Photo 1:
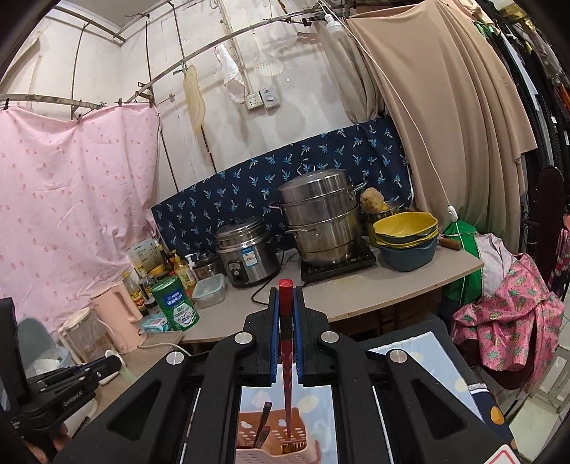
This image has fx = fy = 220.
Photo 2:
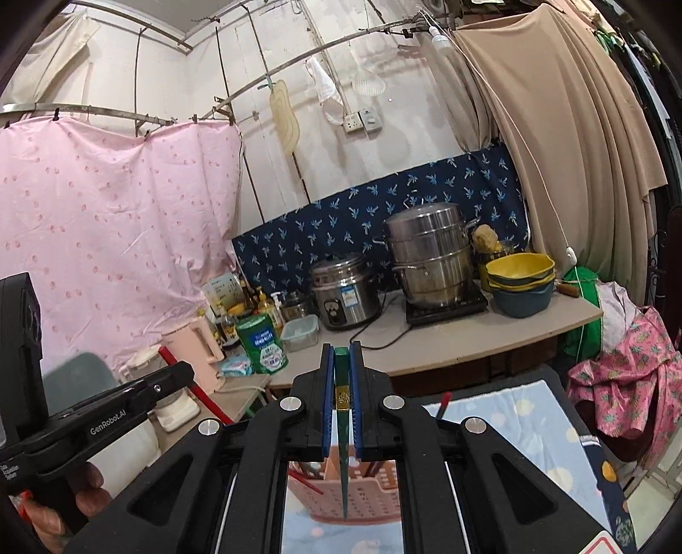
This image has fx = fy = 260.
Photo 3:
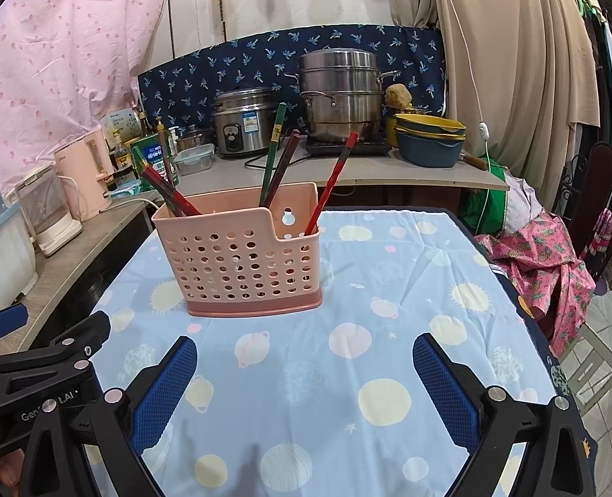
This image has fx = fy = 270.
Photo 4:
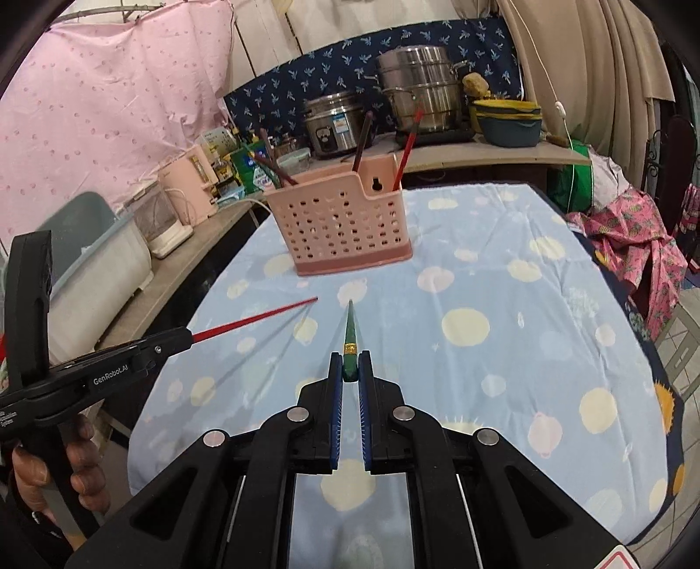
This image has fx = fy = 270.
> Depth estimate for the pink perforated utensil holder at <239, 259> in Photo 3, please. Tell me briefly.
0.287 meters.
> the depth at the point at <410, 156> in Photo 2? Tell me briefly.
Approximately 1.124 meters.
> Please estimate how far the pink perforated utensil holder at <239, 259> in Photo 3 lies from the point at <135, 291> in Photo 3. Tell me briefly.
Straight line: 0.232 meters.
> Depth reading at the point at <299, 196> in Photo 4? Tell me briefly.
Roughly 0.337 meters from the viewpoint.
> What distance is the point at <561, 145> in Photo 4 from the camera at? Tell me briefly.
Close to 0.604 meters.
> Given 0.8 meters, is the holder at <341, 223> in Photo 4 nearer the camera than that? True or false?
true
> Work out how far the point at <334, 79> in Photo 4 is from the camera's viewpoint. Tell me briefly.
0.950 meters.
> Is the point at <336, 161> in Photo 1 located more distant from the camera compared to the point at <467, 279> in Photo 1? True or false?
true
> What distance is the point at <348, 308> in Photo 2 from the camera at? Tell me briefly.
Roughly 0.973 meters from the viewpoint.
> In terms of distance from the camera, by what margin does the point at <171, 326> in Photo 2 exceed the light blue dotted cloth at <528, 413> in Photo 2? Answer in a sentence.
It's 0.500 meters deeper.
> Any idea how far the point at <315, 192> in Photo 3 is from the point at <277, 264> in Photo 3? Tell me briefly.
roughly 0.092 meters
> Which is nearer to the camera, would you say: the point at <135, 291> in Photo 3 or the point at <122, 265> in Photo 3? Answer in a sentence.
The point at <135, 291> in Photo 3 is the nearer one.
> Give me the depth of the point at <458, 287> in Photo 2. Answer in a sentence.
The point at <458, 287> in Photo 2 sits about 0.805 meters away.
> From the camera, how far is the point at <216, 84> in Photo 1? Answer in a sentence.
It's about 1.021 meters away.
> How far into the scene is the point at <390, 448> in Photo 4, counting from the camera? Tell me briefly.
Around 0.063 meters.
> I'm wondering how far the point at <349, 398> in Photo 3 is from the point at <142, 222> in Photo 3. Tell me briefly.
Roughly 0.748 meters.
